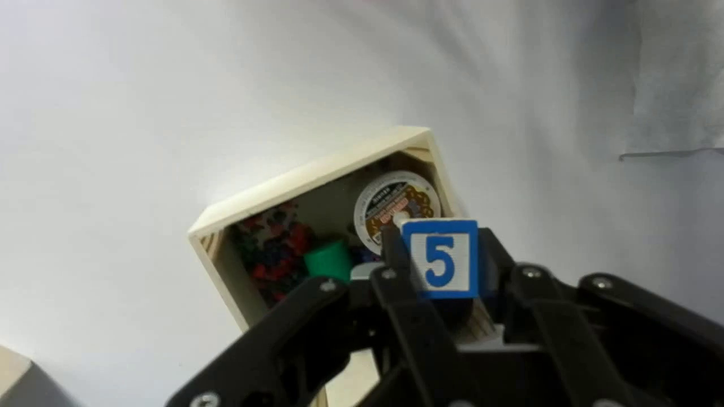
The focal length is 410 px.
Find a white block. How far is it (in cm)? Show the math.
Position in the image: (440, 269)
Edge pixels: (439, 219), (440, 299)
Apparent span = √((440 − 439)² + (299 − 219)²) = 80 px
True span ≈ 3.1 cm
Depth = focal length × true span / apparent span = 410 × 3.1 / 80 = 15.9 cm
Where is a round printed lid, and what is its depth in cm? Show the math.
Position in the image: (405, 198)
Edge pixels: (356, 230), (429, 183)
Apparent span = √((429 − 356)² + (230 − 183)²) = 87 px
True span ≈ 4.7 cm
Depth = focal length × true span / apparent span = 410 × 4.7 / 87 = 22.1 cm
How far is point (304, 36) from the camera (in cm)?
24.5
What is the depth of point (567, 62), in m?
0.278
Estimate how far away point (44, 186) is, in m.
0.237
